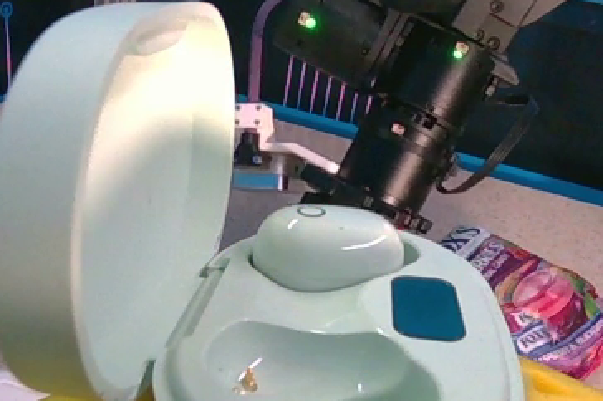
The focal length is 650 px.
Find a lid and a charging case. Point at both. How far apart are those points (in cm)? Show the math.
Lid: pixel (108, 181), depth ≈ 7.0 cm
Charging case: pixel (328, 367), depth ≈ 6.8 cm
Offset in the image plane ≈ 3.1 cm
Depth offset = 7.0 - 6.8 = 0.2 cm
Distance = √(offset in the image plane² + depth offset²) = √(3.1² + 0.2²) = 3.1 cm
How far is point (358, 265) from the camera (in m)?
0.079
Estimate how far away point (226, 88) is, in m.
0.098
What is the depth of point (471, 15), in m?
0.340
